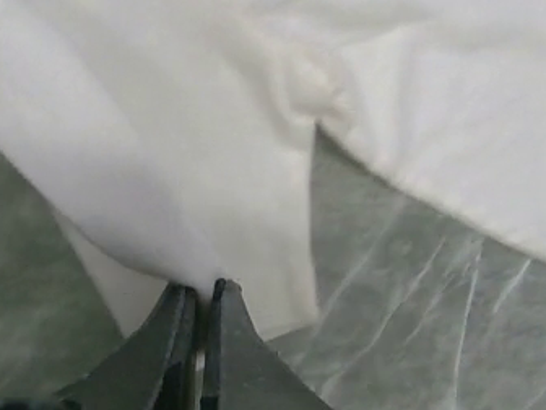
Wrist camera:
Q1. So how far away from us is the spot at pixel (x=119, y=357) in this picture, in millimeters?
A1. Around 94 mm

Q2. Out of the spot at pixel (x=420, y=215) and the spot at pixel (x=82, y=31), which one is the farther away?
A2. The spot at pixel (x=420, y=215)

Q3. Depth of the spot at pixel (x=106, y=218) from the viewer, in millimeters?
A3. Around 193 mm

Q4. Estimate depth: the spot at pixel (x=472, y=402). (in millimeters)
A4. Around 296 mm

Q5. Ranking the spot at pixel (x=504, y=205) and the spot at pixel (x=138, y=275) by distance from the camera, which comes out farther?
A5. The spot at pixel (x=504, y=205)

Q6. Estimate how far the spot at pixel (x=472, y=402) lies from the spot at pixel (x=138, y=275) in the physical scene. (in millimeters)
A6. Around 179 mm

